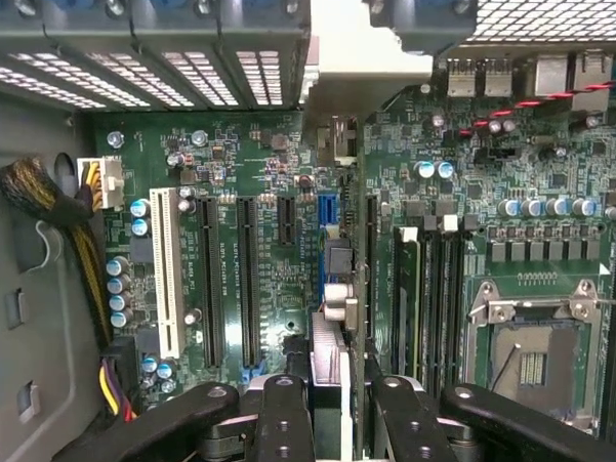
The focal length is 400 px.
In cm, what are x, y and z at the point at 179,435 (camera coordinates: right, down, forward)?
(-2.8, 4.5, 8.7)

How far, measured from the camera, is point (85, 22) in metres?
0.093

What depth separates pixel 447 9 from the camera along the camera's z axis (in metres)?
0.096

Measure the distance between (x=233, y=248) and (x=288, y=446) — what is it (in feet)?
0.464

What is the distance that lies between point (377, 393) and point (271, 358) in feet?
0.406

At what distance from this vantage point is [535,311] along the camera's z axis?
22.1cm

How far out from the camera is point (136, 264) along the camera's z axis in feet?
0.684

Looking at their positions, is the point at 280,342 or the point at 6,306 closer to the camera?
the point at 6,306

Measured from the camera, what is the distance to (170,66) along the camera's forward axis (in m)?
0.121

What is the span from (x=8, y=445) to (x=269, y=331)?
116mm

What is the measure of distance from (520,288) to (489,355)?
41 mm

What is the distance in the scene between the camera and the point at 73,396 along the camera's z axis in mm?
187

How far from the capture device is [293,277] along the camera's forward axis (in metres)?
0.214

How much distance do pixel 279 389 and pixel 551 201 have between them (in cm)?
18.3

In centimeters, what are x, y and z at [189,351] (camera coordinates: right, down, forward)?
(-6.4, 6.5, 21.6)

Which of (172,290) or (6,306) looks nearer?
(6,306)

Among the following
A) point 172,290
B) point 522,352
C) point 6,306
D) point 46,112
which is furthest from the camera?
point 522,352

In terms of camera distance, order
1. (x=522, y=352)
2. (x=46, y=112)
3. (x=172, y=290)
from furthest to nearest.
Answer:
(x=522, y=352)
(x=172, y=290)
(x=46, y=112)

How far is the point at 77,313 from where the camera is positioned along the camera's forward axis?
0.634 feet

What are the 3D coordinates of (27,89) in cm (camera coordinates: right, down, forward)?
(-10.2, -5.1, 14.5)

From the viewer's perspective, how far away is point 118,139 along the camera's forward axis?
0.652 ft

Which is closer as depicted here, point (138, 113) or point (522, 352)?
point (138, 113)

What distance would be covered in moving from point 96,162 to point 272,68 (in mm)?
101
